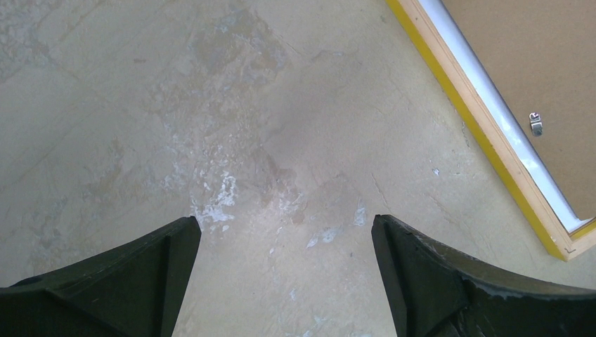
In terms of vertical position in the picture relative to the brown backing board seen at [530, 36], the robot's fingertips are further down.
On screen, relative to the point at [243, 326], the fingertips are higher.
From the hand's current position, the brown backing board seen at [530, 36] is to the right.
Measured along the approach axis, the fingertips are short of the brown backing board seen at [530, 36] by 20 centimeters.
